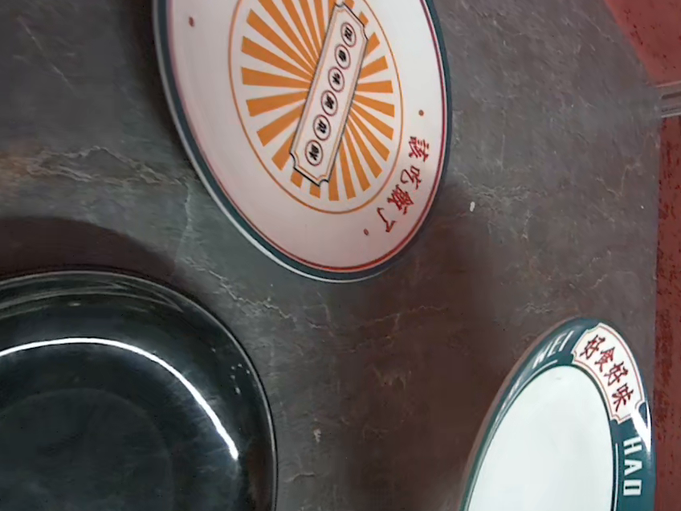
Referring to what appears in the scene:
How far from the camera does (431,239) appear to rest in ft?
1.072

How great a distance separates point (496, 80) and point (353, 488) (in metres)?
0.281

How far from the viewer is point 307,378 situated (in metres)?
0.253

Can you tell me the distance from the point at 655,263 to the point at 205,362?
66.3 centimetres

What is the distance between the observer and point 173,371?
7.45 inches

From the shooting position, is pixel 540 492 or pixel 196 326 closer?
pixel 196 326

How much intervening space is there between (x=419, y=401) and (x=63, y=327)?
204mm

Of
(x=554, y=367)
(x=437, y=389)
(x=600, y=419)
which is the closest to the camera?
(x=554, y=367)

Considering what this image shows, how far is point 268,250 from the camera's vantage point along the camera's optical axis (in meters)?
0.216

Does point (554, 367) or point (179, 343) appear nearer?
point (179, 343)

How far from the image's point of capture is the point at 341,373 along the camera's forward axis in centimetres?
26.8

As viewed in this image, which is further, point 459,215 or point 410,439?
point 459,215

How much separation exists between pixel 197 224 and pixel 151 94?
48 mm

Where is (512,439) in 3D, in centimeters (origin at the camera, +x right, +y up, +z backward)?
(7.3, -7.2, -22.5)

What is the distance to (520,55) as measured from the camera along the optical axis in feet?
1.384

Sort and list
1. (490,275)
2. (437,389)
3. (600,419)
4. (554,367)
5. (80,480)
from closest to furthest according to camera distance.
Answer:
(80,480) → (554,367) → (600,419) → (437,389) → (490,275)

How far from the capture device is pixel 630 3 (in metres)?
0.613

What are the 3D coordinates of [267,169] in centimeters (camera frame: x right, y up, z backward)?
(-3.0, 3.4, -23.2)

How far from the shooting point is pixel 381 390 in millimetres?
288

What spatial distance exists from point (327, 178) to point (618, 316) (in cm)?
44.9

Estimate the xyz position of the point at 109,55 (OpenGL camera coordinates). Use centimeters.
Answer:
(-8.0, 6.5, -19.2)

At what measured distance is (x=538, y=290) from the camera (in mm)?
433

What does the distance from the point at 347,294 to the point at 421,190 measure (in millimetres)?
71
